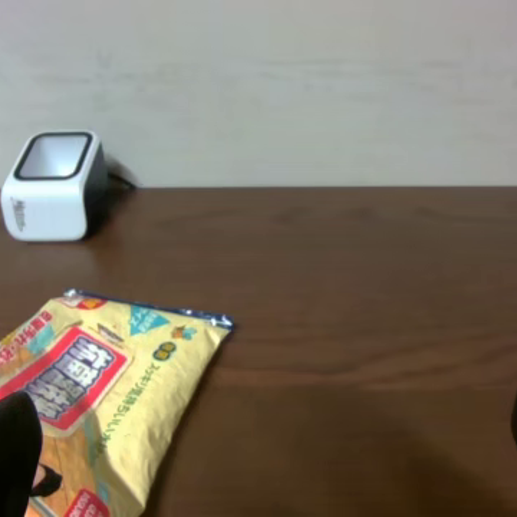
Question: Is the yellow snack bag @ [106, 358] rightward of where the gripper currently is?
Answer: no

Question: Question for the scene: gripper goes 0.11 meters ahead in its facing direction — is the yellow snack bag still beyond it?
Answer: yes

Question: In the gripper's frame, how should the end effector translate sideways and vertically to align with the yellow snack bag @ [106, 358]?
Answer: left 0.100 meters / down 0.108 meters

